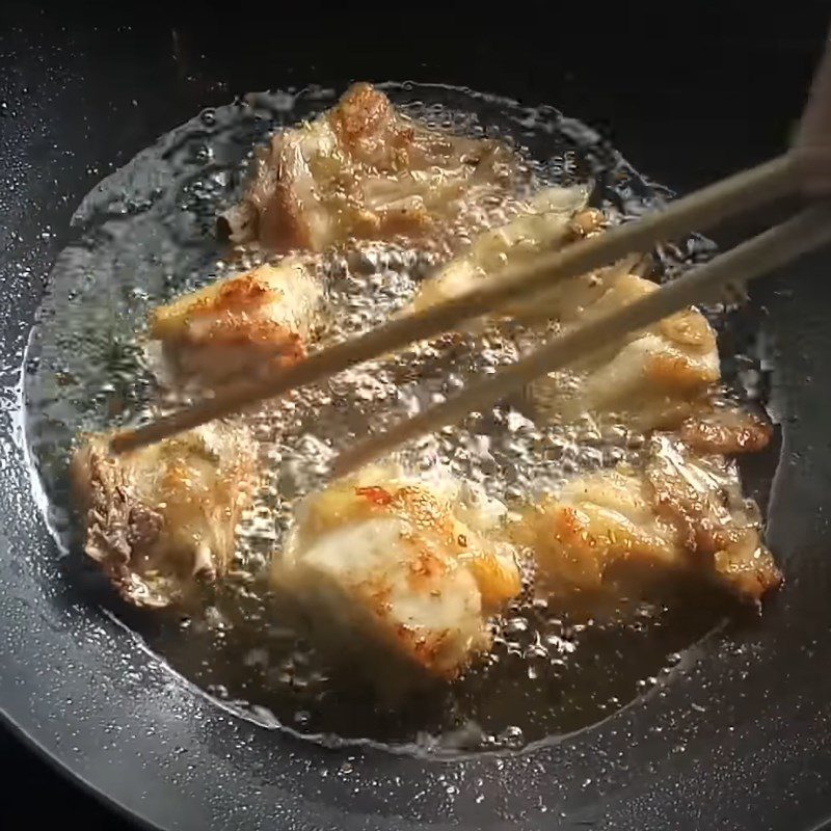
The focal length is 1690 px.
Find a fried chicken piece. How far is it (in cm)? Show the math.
Location: (359, 177)
Edges: (220, 218), (505, 150)
Size in the image = √((505 − 220)² + (218 − 150)²) = 293 px
Real size ≈ 8.8 cm
Depth = focal length × real size / size in the image = 1690 × 8.8 / 293 = 50.8 cm
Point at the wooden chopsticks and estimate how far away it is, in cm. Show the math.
Location: (527, 286)
Edges: (116, 452), (818, 213)
Size in the image = √((818 − 116)² + (452 − 213)²) = 742 px
Real size ≈ 16.1 cm
Depth = focal length × real size / size in the image = 1690 × 16.1 / 742 = 36.7 cm
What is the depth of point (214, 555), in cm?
44.7
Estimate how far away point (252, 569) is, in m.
0.454
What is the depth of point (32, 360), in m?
0.494
